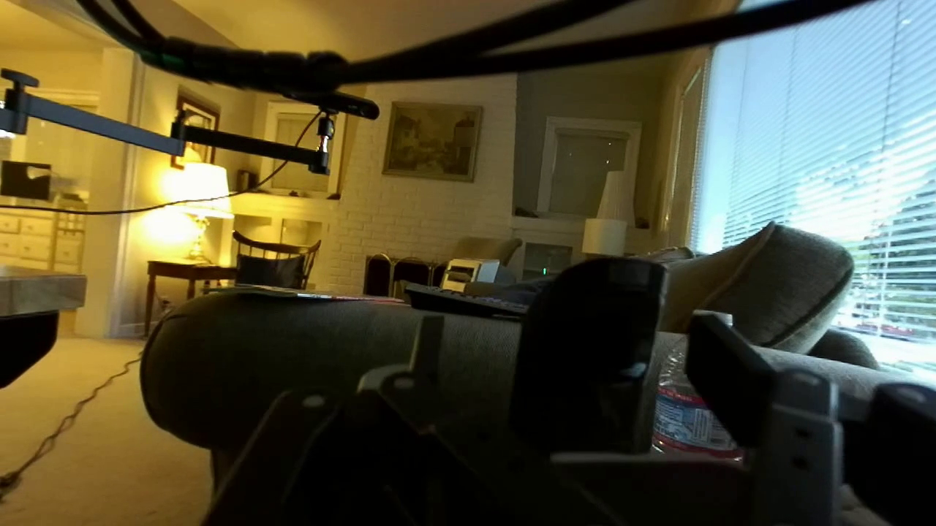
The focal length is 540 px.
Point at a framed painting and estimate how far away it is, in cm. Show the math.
Pixel: (433, 141)
Edges: (387, 135), (478, 144)
Size in pixels = sqrt((478 - 387)**2 + (144 - 135)**2) = 91 px
Real size ~ 70.1 cm
Depth = focal length * real size / size in pixels = 540 * 70.1 / 91 = 416.0 cm
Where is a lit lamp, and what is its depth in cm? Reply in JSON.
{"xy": [205, 191], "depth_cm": 427.6}
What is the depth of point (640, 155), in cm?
406.4
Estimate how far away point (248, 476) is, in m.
0.089
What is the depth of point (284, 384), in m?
0.595
